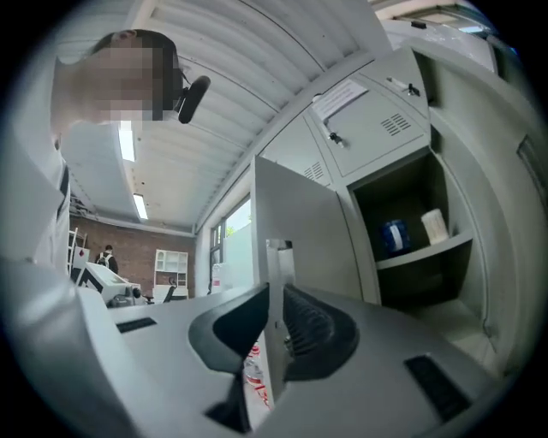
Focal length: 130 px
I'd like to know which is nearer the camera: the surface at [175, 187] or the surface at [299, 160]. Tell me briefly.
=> The surface at [299, 160] is nearer.
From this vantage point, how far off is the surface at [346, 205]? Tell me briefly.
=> It's 314 millimetres away.
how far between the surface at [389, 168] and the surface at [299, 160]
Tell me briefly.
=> Roughly 315 millimetres.
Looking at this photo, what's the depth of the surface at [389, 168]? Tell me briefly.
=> Its depth is about 250 millimetres.
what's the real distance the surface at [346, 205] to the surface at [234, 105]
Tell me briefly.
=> About 1713 millimetres.
